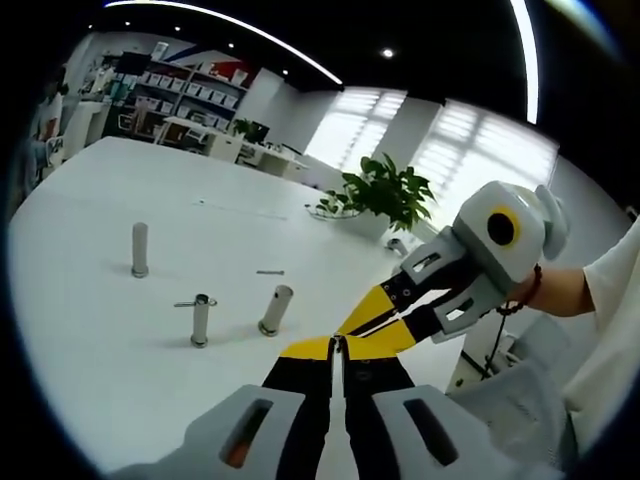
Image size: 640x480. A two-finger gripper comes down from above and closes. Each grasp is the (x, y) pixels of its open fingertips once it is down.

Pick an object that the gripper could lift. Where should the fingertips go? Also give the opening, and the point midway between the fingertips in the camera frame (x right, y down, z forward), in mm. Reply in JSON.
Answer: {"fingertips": [[188, 312], [212, 330]], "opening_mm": 29, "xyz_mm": [-121, 71, 154]}

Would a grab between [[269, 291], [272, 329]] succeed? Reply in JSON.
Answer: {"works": true}

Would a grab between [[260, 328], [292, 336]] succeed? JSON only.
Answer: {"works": false, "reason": "misses"}

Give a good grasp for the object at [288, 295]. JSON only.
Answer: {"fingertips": [[265, 300], [287, 319]]}

